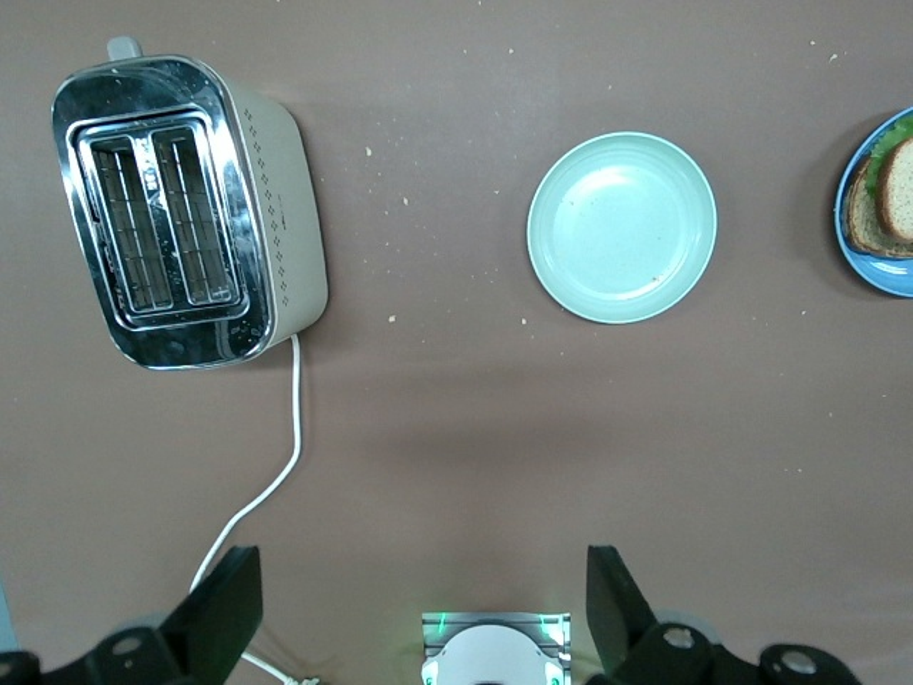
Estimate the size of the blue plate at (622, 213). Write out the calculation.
Physical size ~ 19.9 cm
Edge pixels: (621, 133), (621, 323)
Apparent size = 323 - 133 = 190 px
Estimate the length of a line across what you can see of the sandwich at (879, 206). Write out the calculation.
Physical size ~ 11.5 cm
Edge pixels: (879, 139), (879, 254)
Apparent size = 254 - 139 = 115 px
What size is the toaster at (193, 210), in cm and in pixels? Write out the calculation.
Physical size ~ 24.3 cm
Edge pixels: (161, 56), (225, 362)
Apparent size = sqrt((225 - 161)**2 + (362 - 56)**2) = 313 px
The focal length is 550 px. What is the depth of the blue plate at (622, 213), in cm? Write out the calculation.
Distance = focal length * physical size / apparent size = 550 * 19.9 / 190 = 57.6 cm
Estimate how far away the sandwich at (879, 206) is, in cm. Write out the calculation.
Distance = focal length * physical size / apparent size = 550 * 11.5 / 115 = 55.0 cm
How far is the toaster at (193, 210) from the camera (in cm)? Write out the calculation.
Distance = focal length * physical size / apparent size = 550 * 24.3 / 313 = 42.7 cm
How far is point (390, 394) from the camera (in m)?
0.662
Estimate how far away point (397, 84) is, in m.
0.582
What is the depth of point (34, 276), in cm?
65.2
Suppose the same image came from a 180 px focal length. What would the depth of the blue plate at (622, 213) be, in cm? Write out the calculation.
Distance = focal length * physical size / apparent size = 180 * 19.9 / 190 = 18.9 cm
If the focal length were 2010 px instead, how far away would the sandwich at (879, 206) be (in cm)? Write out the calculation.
Distance = focal length * physical size / apparent size = 2010 * 11.5 / 115 = 201.0 cm
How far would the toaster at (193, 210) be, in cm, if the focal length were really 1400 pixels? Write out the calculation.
Distance = focal length * physical size / apparent size = 1400 * 24.3 / 313 = 108.7 cm
